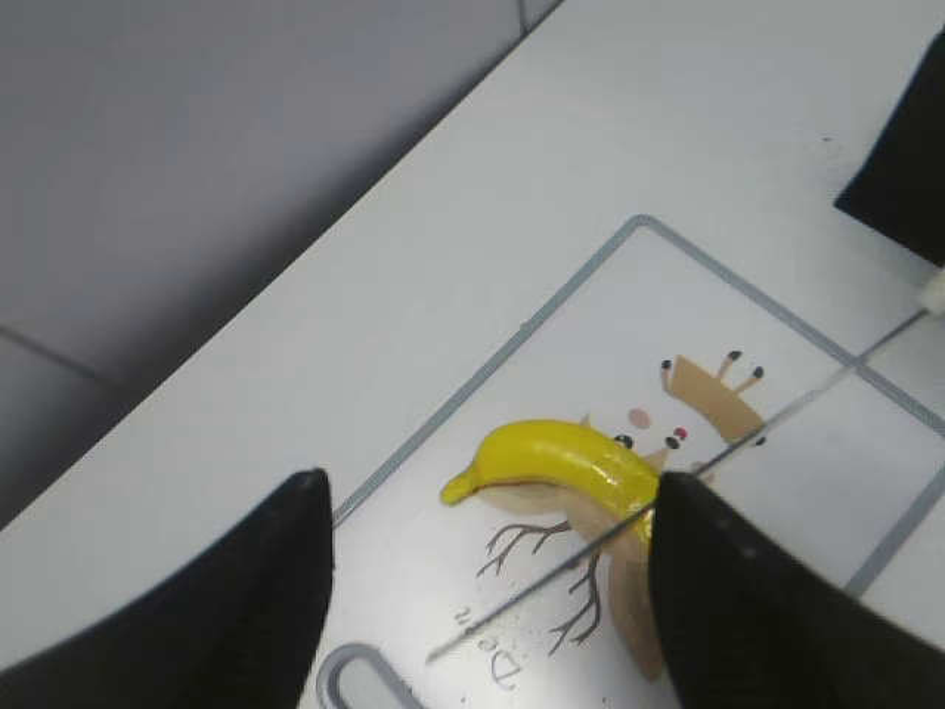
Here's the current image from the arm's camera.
Input: lateral delta fingertips to the banana @ x=566, y=454
In cm, please.
Output: right: 4.2 cm
